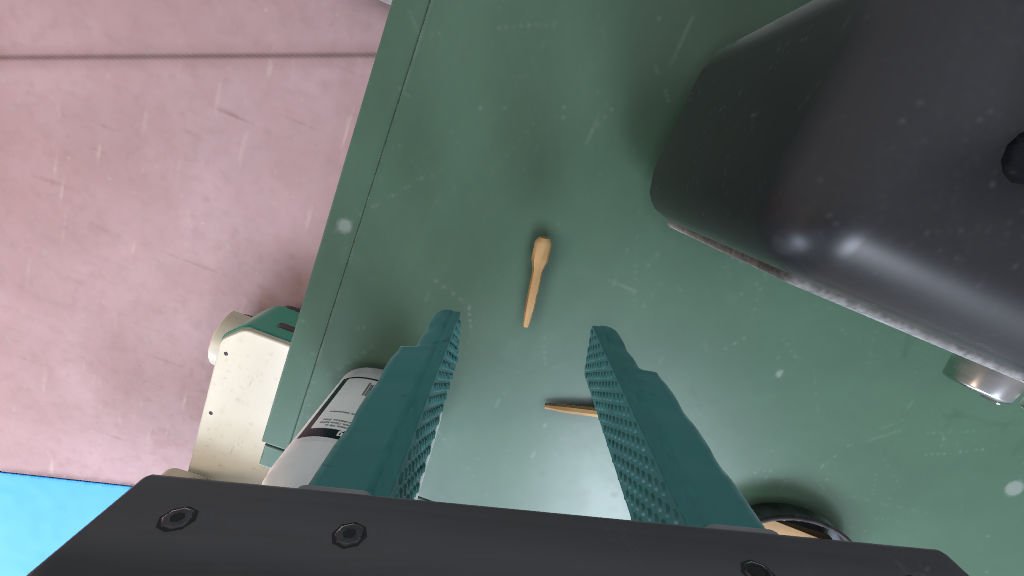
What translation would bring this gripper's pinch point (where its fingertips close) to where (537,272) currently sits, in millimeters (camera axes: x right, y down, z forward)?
(9, -33, 55)

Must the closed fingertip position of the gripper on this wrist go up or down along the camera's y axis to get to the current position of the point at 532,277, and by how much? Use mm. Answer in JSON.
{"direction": "up", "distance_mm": 31}

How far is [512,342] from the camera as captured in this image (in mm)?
281

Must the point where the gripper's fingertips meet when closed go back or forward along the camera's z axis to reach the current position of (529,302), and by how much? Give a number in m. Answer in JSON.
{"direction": "forward", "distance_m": 0.062}

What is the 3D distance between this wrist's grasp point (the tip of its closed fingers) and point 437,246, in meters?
0.090

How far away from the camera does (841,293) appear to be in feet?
0.416

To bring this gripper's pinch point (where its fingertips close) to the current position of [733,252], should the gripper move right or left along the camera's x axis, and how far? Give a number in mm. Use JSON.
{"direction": "right", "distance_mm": 71}

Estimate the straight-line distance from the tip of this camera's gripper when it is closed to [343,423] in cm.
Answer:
9.8

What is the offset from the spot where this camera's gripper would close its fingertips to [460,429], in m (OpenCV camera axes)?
(-0.038, 0.066, 0.092)

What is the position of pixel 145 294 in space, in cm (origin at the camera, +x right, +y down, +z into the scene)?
(-88.7, 1.6, 112.4)

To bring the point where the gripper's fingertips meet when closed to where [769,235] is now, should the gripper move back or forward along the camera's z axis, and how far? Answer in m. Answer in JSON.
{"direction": "back", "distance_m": 0.085}

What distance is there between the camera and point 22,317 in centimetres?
114.5

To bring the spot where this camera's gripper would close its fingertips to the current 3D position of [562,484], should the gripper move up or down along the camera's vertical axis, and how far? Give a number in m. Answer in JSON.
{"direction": "down", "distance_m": 0.106}

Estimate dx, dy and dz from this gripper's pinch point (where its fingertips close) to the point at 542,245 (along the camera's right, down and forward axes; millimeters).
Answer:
(12, -48, 48)

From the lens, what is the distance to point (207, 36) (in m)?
0.966

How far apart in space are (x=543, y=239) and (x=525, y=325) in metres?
0.053

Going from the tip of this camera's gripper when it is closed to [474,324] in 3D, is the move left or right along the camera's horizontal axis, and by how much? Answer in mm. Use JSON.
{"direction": "left", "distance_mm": 28}

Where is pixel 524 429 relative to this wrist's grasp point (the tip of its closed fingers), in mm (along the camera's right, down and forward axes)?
(3, 66, 91)
